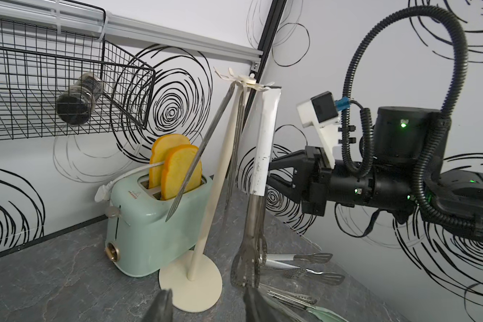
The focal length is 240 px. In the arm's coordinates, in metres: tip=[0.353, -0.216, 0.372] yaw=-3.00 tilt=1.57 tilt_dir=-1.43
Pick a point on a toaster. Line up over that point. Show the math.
Toaster: pixel (152, 230)
Going straight down, the gripper lands: below the picture
Error right in the picture: about -0.039 m
Error up in the picture: about 0.274 m
Picture right, in the arm's axes = (cos(yaw), sin(yaw)) = (cos(-3.00), sin(-3.00)) = (-0.990, -0.141)
Picture up, in the arm's axes = (-sin(yaw), cos(yaw)) = (0.141, -0.990)
Move = error right * picture right + error up * picture up = -0.039 * (-0.990, -0.141) + 0.274 * (0.141, -0.990) = (0.077, -0.266) m
Goal = tip + move = (0.353, -0.216) + (0.077, -0.266) = (0.430, -0.482) m
Length of the move = sqrt(0.077^2 + (-0.266)^2) = 0.277 m
Already lined up (within 0.02 m)? 0.277 >= 0.02, so no
